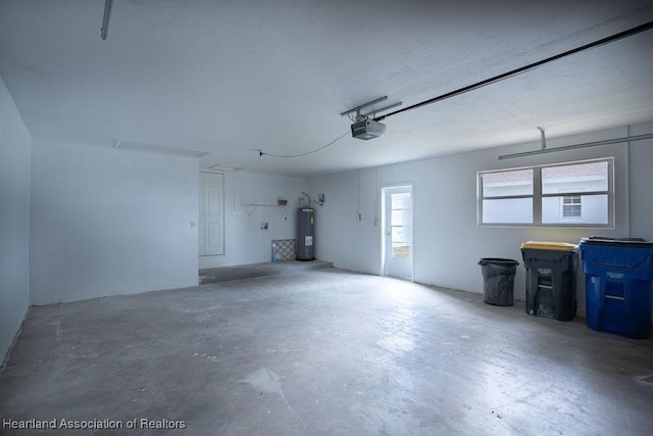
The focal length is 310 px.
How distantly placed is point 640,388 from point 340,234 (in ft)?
20.8

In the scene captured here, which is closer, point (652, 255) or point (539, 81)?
point (539, 81)

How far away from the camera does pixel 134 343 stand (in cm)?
334

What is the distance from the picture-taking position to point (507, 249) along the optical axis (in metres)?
5.19

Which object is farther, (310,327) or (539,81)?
(310,327)

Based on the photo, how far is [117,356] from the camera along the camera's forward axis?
9.91 feet

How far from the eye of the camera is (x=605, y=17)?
1972mm

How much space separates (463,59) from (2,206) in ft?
14.1

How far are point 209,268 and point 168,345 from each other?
439 cm

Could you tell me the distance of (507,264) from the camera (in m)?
4.75

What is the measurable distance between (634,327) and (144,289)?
7.09m

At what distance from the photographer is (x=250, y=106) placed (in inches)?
135

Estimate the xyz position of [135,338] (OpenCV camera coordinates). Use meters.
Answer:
(-2.14, 1.35, 3.48)

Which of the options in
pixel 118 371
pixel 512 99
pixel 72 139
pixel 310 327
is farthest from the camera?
pixel 72 139

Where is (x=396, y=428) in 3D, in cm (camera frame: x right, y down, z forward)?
(45, 135, 199)

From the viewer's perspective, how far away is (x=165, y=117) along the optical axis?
3.85 meters

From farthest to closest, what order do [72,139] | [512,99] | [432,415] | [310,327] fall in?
[72,139], [310,327], [512,99], [432,415]

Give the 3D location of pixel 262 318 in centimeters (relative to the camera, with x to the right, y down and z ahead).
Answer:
(-86, 135, 418)

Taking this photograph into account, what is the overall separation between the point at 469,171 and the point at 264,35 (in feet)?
15.3

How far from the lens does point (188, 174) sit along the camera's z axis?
617 centimetres

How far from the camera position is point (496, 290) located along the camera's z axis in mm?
4770

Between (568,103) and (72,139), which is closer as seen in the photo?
(568,103)

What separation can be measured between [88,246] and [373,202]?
5613mm
